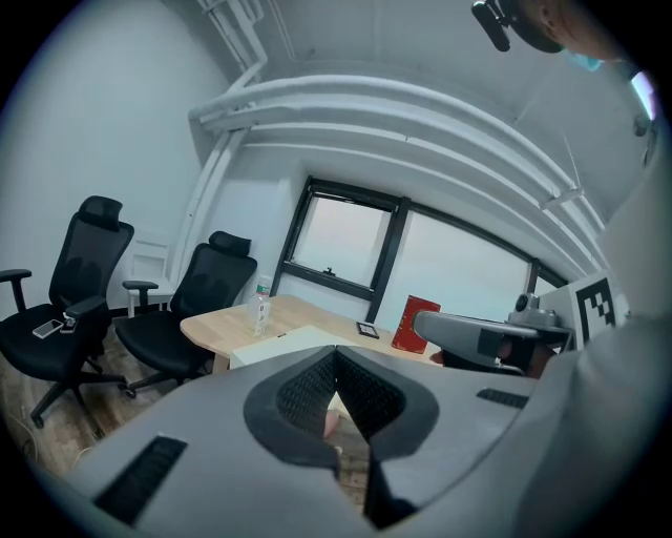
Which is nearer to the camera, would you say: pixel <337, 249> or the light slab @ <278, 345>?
The light slab @ <278, 345>.
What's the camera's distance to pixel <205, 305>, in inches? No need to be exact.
Roughly 35 inches.
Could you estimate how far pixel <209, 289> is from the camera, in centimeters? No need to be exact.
Its depth is about 92 centimeters.
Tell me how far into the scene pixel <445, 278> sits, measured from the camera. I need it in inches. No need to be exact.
About 49 inches.
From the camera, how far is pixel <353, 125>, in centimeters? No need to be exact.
Roughly 86 centimeters from the viewpoint.
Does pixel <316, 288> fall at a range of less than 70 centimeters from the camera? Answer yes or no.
No
